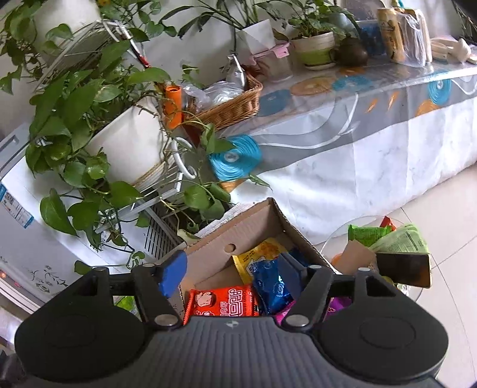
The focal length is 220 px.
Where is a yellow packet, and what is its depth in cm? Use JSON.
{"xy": [269, 249], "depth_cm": 34.8}
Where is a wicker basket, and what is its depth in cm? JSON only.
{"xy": [244, 106], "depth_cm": 44.4}
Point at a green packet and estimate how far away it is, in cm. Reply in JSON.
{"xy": [365, 235], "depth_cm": 45.8}
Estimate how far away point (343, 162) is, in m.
0.460
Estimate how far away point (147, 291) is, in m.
0.072
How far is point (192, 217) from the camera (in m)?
0.443
